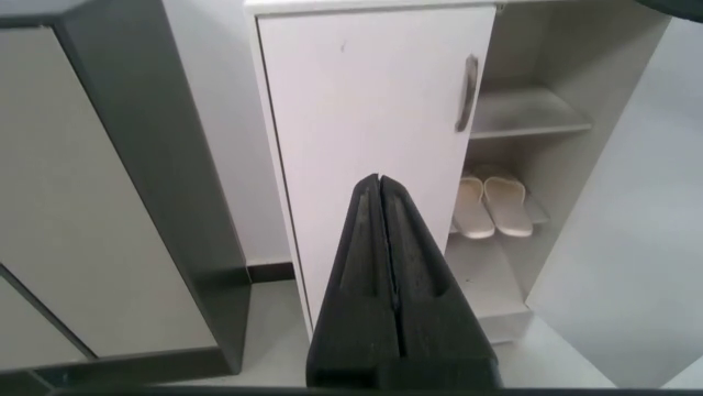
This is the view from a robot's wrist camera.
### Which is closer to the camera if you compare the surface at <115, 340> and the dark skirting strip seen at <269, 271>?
the surface at <115, 340>

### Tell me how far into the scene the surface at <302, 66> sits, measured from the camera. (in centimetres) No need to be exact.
37 centimetres

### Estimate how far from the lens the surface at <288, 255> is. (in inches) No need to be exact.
37 inches

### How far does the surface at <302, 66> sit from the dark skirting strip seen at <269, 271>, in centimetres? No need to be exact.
68 centimetres

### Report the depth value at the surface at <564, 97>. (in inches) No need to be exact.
24 inches

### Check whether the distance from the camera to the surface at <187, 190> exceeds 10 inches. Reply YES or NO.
YES

